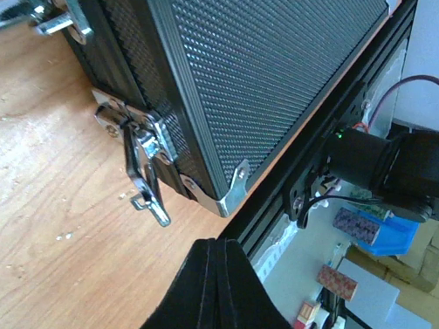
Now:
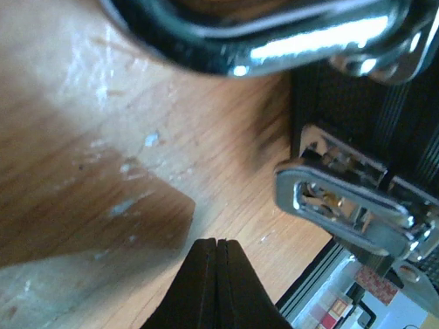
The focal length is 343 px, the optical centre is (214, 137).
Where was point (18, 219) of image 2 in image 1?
out of view
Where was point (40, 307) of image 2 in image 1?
out of view
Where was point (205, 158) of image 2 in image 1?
[15, 110]
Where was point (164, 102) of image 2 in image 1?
out of view
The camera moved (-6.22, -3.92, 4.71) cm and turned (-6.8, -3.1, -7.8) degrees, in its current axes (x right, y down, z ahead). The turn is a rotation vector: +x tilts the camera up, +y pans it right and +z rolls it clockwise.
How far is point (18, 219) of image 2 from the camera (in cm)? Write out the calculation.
In image 1: out of view, so can't triangulate
Estimated depth ~ 5.2 cm
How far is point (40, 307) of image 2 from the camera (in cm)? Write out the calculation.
In image 1: out of view, so can't triangulate
Estimated depth ~ 6.6 cm
